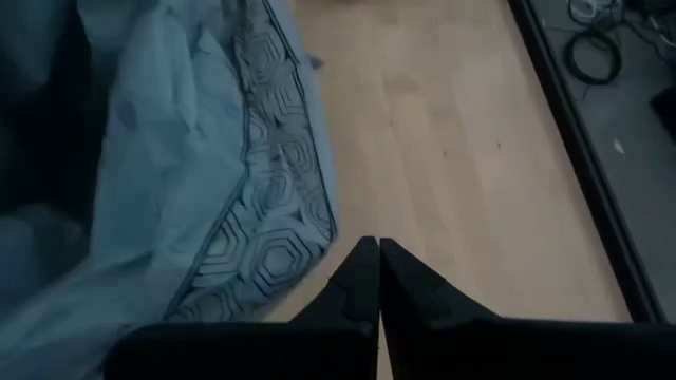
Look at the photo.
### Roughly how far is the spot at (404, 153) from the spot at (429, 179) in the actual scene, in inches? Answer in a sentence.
The distance from the spot at (404, 153) to the spot at (429, 179) is 1.8 inches.

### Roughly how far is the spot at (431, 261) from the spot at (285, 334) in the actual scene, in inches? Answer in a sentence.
The distance from the spot at (431, 261) to the spot at (285, 334) is 15.0 inches.

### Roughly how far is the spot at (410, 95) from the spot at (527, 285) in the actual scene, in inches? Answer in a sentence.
The distance from the spot at (410, 95) to the spot at (527, 285) is 10.9 inches.

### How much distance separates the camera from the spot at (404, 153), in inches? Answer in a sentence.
By my estimate, the spot at (404, 153) is 16.6 inches from the camera.

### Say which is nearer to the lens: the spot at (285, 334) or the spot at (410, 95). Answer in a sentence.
Of the spot at (285, 334) and the spot at (410, 95), nearest the camera position is the spot at (285, 334).

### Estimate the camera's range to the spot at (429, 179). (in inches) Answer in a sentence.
Seen from the camera, the spot at (429, 179) lies at a depth of 16.6 inches.

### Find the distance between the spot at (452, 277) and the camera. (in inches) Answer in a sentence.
Measured from the camera, the spot at (452, 277) is 15.5 inches away.

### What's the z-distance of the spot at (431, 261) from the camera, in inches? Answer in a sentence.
The spot at (431, 261) is at a depth of 15.6 inches.

